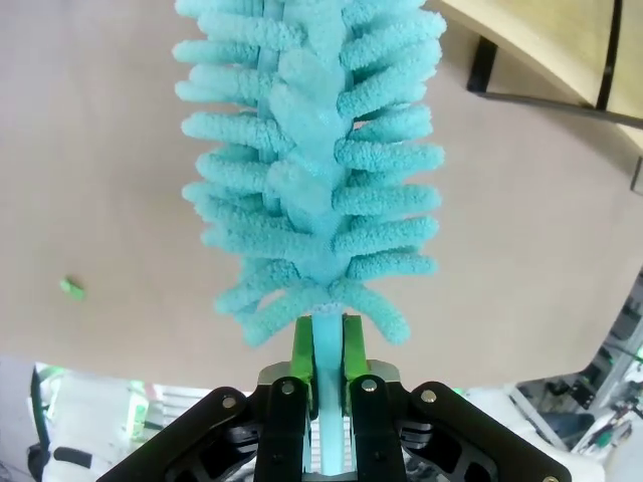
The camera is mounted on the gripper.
[INFO] measured distance the duster at pixel x=311, y=160 to pixel x=91, y=332: 36.7 centimetres
[INFO] range to pixel x=577, y=274: 51.2 centimetres
[INFO] nearer the camera, pixel x=91, y=332 or the duster at pixel x=311, y=160: the duster at pixel x=311, y=160
[INFO] viewer distance to pixel x=545, y=157: 39.2 centimetres
[INFO] nearer the camera, pixel x=530, y=115 or pixel x=180, y=158: pixel x=180, y=158
[INFO] sensor-to-pixel x=106, y=433 distance: 42.1 centimetres
